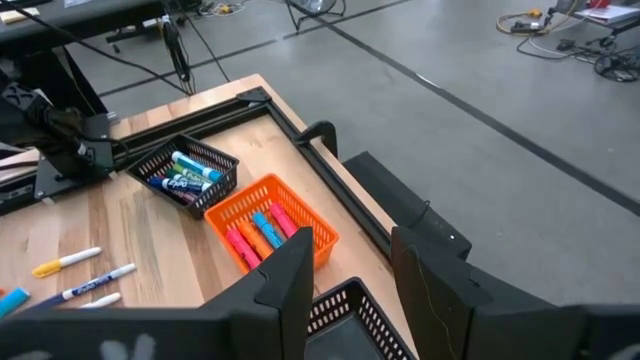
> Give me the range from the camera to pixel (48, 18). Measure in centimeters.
79.7 centimeters.
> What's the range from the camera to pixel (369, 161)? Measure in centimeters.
103.6 centimeters.
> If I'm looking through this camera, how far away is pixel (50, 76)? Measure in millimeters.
843 millimeters.
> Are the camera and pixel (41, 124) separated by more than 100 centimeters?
No.
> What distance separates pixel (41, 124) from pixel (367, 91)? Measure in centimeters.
199.9 centimeters.
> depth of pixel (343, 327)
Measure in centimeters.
36.6 centimeters.
